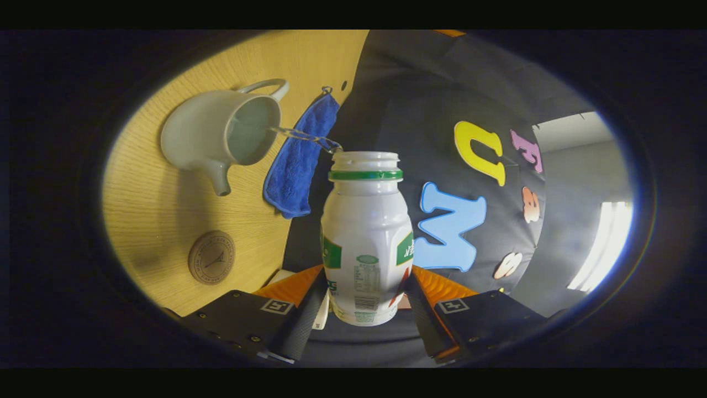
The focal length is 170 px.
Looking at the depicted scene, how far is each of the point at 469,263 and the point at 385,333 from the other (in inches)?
20.22

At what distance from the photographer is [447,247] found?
54.9cm

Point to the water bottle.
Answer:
(367, 243)

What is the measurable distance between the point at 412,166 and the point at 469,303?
21.01 inches

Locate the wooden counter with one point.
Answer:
[165,221]

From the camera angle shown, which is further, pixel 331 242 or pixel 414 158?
pixel 414 158

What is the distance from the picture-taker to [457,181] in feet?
1.680

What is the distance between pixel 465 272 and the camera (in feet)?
1.826

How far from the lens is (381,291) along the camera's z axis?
0.101 m

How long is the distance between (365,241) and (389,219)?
19mm

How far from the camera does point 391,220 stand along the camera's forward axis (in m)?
0.091

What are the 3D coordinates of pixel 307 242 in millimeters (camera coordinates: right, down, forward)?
(-151, 111, 523)

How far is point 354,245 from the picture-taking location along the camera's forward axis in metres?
0.092

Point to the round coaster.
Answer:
(211, 257)

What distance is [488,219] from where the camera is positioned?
0.514 meters

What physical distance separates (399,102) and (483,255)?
0.813 m

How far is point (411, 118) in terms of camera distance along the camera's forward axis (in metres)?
0.499

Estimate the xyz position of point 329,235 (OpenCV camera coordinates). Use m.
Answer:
(-0.014, 0.016, 0.098)

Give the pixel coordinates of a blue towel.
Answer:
[298,160]

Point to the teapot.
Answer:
(221, 138)

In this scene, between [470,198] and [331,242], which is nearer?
[331,242]

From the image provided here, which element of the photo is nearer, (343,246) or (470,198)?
(343,246)
